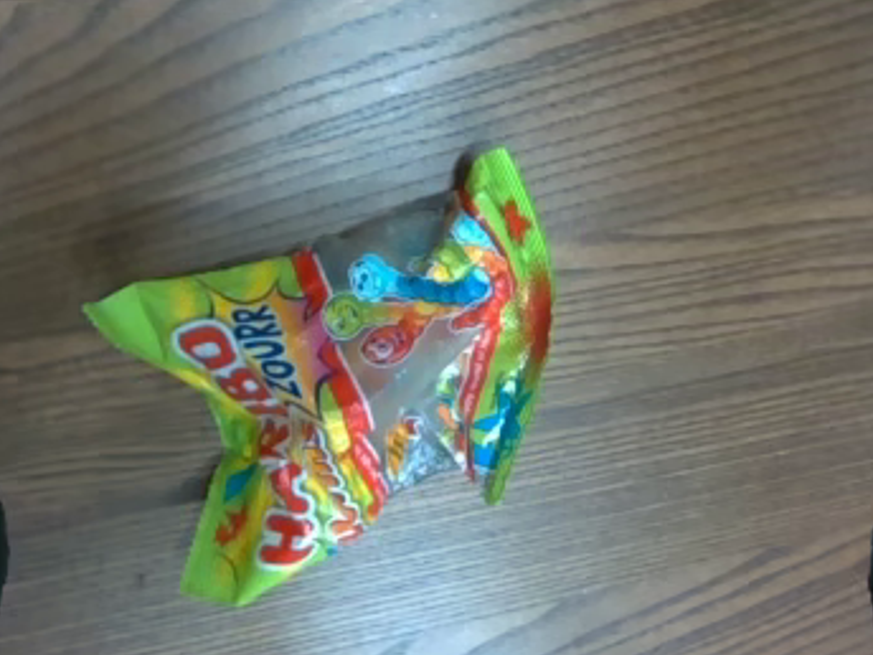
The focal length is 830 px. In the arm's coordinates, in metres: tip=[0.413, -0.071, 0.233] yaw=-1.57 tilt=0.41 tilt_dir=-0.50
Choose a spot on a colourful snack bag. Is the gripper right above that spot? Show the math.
Colourful snack bag: at (359, 346)
Spot straight below the gripper: (310, 270)
Error right in the image: about 0.016 m
Error up in the image: about -0.025 m
Image right, in the arm's axes = (cos(yaw), sin(yaw)) = (cos(-1.57), sin(-1.57)) = (0.001, -1.000)
Image up, in the arm's axes = (-sin(yaw), cos(yaw)) = (1.000, 0.001)
Move = error right * image right + error up * image up = 0.016 * (0.001, -1.000) + (-0.025) * (1.000, 0.001) = (-0.025, -0.016) m
New position = tip + move = (0.413, -0.071) + (-0.025, -0.016) = (0.388, -0.087) m
Distance to move = sqrt((-0.025)^2 + (-0.016)^2) = 0.030 m
Lined up (within 0.02 m)? 0.030 >= 0.02, so no
